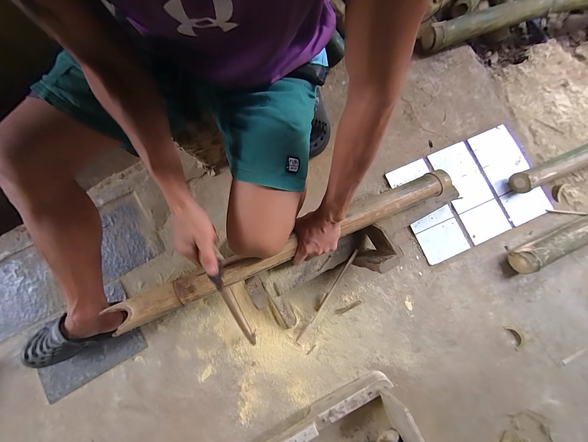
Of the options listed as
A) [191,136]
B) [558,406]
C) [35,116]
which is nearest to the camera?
[35,116]

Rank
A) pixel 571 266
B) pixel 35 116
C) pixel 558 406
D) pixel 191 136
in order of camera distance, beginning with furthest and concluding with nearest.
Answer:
pixel 571 266 > pixel 558 406 > pixel 191 136 > pixel 35 116

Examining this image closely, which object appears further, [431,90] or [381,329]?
[431,90]

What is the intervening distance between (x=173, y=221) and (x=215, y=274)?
11.1 cm

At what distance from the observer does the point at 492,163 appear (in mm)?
844

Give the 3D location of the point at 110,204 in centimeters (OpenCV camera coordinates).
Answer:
(-56.1, -5.0, 79.5)

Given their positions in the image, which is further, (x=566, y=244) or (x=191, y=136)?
(x=566, y=244)

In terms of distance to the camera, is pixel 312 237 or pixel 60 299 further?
pixel 60 299

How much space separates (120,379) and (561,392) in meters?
1.171

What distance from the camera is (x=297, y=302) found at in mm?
737

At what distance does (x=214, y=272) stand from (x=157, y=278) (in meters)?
0.429

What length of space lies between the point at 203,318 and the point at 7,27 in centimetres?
155.7

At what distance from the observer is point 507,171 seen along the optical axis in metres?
0.824

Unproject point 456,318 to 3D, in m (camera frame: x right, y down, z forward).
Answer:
(0.453, 0.271, 0.723)

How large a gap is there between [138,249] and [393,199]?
2.417ft

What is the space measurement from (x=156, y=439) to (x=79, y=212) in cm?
61.4

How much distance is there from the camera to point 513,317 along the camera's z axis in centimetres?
72.4

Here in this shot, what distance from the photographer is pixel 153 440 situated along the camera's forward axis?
68.4 centimetres

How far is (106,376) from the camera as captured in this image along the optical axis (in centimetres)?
72.3

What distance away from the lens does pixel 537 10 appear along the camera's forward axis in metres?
0.879

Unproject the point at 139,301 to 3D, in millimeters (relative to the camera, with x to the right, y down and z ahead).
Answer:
(-301, 157, 506)

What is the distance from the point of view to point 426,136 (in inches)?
32.62

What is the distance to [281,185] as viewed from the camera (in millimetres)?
440
